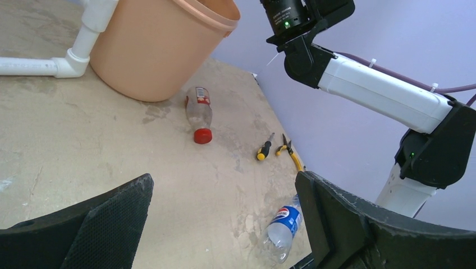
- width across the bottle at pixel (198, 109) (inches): 2.3
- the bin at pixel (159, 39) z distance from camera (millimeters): 398
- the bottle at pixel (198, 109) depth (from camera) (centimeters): 56.7
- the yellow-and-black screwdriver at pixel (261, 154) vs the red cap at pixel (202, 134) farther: yellow-and-black screwdriver
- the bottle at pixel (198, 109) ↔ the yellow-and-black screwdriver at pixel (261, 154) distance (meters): 0.217
